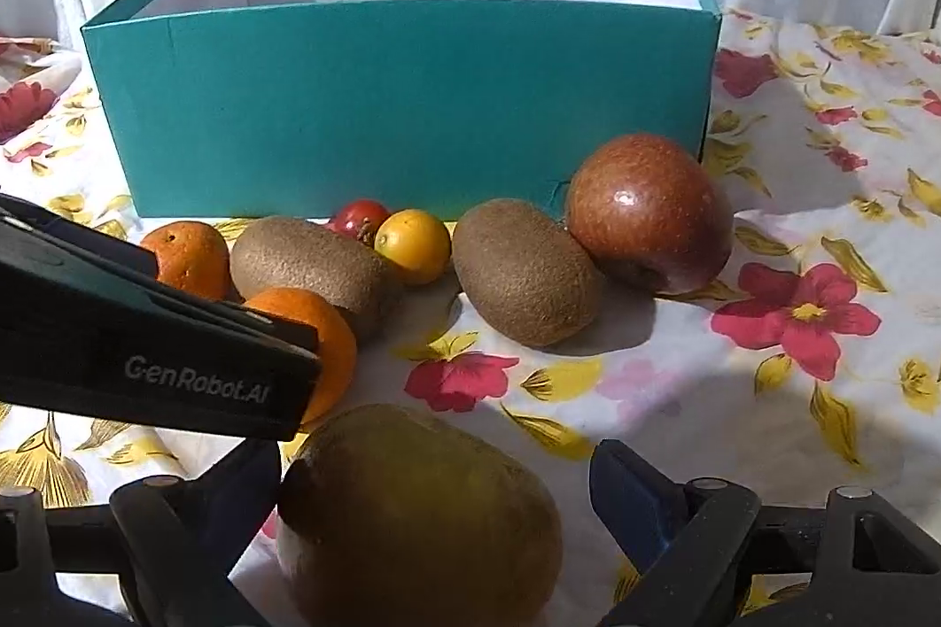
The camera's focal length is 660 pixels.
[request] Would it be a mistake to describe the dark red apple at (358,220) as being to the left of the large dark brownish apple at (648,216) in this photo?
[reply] no
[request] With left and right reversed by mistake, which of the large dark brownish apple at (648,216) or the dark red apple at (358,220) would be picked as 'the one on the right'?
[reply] the dark red apple
